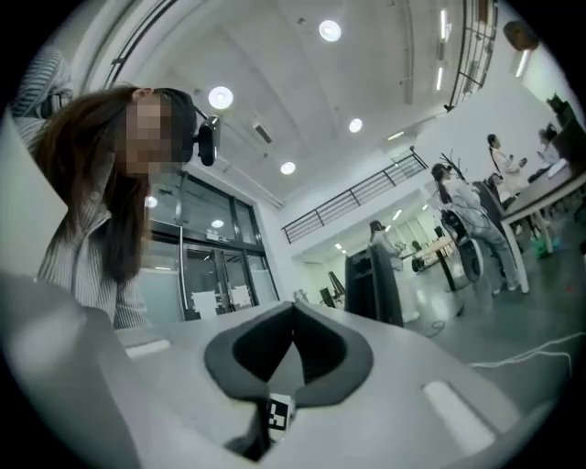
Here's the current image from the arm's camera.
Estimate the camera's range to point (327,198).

5.3m

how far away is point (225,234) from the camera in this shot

3.6m

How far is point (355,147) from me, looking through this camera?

5.3m

